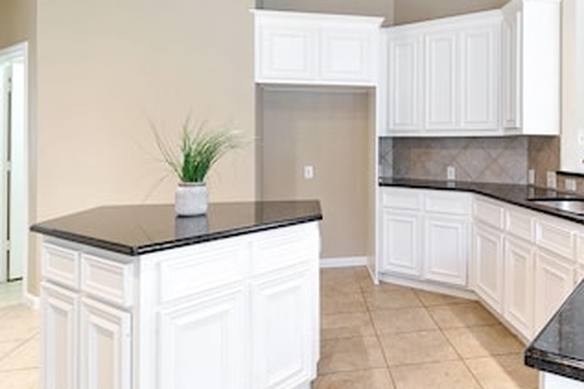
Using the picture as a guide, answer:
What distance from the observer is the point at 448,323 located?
324 centimetres

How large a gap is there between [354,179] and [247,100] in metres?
1.39

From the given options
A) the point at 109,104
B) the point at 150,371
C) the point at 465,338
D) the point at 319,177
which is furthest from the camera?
the point at 319,177

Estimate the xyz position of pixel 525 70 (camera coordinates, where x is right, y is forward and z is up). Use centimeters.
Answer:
(175, 308, 92)

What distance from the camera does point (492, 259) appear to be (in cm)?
317

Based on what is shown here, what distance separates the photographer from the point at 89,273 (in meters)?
2.12

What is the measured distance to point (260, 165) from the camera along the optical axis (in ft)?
14.6

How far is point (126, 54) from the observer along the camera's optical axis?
391 centimetres

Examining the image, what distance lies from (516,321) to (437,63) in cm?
216

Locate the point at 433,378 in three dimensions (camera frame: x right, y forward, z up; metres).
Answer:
(0.80, 2.57, -1.00)

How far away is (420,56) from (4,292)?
13.4ft

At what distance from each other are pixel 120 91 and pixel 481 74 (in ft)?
9.37

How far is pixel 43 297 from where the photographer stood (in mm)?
2403

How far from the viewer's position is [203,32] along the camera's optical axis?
3874mm

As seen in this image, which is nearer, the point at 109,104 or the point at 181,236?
the point at 181,236

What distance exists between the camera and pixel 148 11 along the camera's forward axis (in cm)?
386

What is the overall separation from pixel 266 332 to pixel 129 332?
59 centimetres

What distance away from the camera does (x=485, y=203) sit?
3.27 metres

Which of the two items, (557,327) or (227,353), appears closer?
(557,327)

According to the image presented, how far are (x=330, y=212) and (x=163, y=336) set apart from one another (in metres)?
2.92

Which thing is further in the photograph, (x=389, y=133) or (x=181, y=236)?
(x=389, y=133)

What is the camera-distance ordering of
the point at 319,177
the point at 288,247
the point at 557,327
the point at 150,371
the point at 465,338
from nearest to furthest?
the point at 557,327, the point at 150,371, the point at 288,247, the point at 465,338, the point at 319,177

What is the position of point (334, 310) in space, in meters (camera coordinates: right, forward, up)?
(0.37, 3.68, -0.86)
